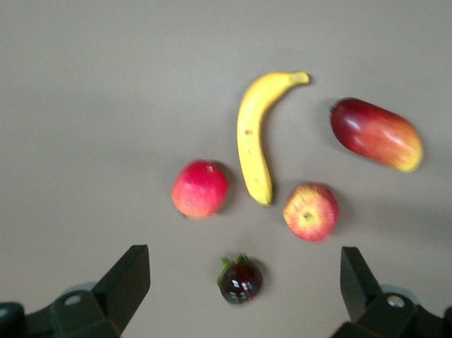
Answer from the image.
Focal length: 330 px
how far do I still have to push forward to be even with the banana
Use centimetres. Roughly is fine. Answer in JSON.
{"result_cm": 28}

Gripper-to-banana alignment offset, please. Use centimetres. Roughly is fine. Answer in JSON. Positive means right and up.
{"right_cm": 2, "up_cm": 11}

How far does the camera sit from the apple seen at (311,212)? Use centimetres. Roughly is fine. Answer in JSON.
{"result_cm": 40}

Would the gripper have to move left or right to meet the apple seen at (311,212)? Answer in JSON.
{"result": "right"}

